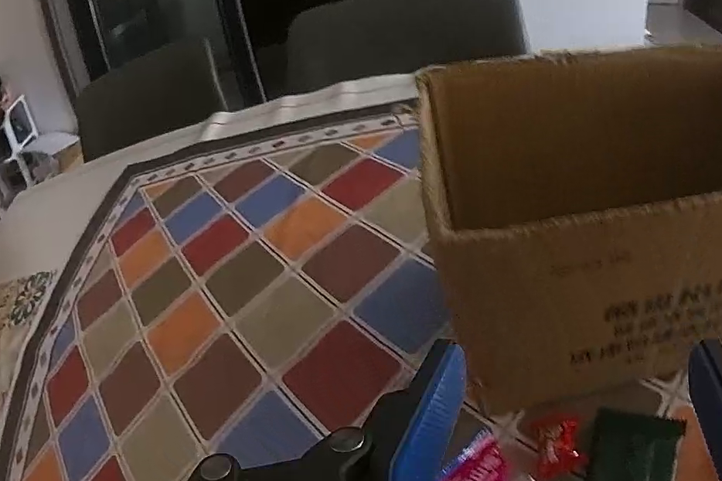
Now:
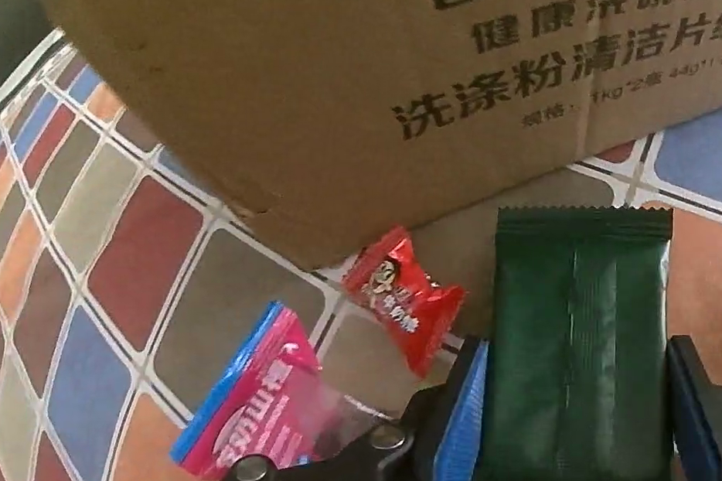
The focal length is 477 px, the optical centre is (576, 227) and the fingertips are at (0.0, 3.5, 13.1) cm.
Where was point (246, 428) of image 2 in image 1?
out of view
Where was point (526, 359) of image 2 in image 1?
[606, 474]
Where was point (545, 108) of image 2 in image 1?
[635, 356]
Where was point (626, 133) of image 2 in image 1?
[673, 366]
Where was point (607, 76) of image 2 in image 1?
[667, 343]
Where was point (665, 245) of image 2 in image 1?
[680, 438]
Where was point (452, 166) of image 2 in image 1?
[585, 377]
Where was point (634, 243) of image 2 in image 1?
[665, 434]
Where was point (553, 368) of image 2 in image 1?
[618, 480]
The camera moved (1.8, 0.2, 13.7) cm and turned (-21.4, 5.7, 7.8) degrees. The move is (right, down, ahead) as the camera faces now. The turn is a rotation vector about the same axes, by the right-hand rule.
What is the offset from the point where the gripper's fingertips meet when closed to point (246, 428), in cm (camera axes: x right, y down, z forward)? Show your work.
In image 1: out of view, so can't triangulate
Depth by eye ≈ 8.8 cm
Right of the camera ≈ -8.1 cm
Down from the camera ≈ 4.9 cm
From the fingertips = (right, down, depth) - fingertips = (-8.1, 4.9, 8.8) - (0.0, 3.5, 13.1) = (-8.1, 1.4, -4.3) cm
Is that point where the fingertips would close? no
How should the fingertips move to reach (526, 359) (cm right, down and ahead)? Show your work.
In image 1: (606, 474)
Lens distortion: too large to triangulate
Depth by eye ≈ 11.5 cm
Right of the camera = (x - centre x) * depth / focal length = (526 - 576) * 11.5 / 477 = -1.2 cm
Down from the camera = (y - centre y) * depth / focal length = (359 - 227) * 11.5 / 477 = 3.2 cm
From the fingertips = (right, down, depth) - fingertips = (-1.2, 3.2, 11.5) - (0.0, 3.5, 13.1) = (-1.2, -0.3, -1.6) cm
Is that point where the fingertips would close? yes
